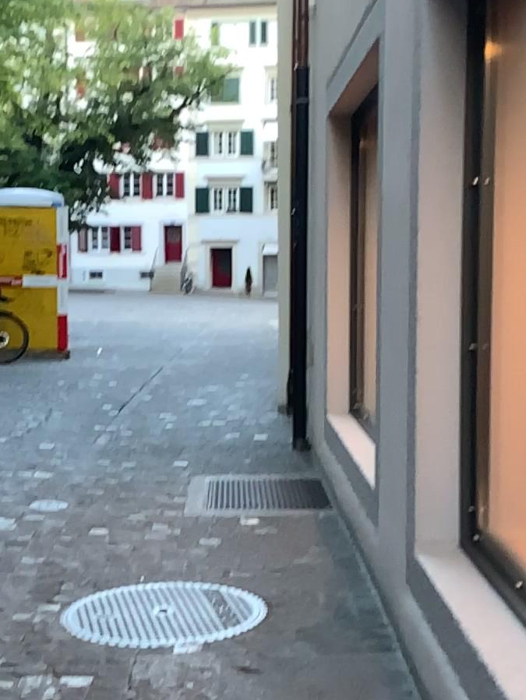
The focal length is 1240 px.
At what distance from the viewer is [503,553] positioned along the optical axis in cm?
360

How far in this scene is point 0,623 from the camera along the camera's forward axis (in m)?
4.19

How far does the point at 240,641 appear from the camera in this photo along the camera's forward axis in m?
4.04

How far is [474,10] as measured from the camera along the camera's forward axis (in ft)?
11.7

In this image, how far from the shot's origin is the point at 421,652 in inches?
139

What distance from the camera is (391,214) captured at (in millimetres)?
4188

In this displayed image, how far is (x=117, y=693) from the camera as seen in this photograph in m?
3.53

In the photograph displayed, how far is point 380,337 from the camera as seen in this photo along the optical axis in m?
4.37

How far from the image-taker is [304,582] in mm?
4745
